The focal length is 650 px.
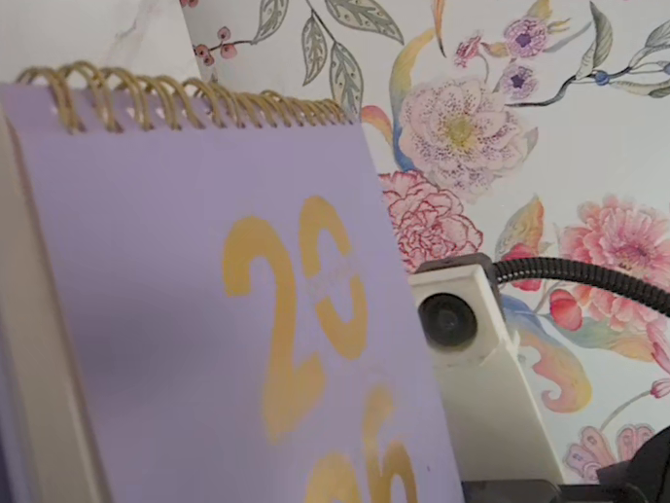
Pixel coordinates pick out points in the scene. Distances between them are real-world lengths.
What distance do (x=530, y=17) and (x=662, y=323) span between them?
0.30 m

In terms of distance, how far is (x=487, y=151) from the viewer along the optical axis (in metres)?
0.68

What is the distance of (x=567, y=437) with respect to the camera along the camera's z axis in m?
0.72

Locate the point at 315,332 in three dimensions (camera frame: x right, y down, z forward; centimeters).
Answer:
(-0.5, 1.4, 13.1)

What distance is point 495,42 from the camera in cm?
65.6

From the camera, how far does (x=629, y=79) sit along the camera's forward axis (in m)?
0.65

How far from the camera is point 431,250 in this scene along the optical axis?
0.70 m

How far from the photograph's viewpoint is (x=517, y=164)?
67.5cm

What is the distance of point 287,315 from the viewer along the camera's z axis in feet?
0.40

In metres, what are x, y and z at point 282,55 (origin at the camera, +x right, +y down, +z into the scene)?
(-0.058, -0.197, 0.682)

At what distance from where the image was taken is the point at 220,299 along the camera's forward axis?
0.10 meters

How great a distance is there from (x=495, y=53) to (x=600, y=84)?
9.7 centimetres

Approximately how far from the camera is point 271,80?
0.69 m

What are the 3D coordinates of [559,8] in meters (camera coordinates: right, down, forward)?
(0.208, -0.219, 0.643)
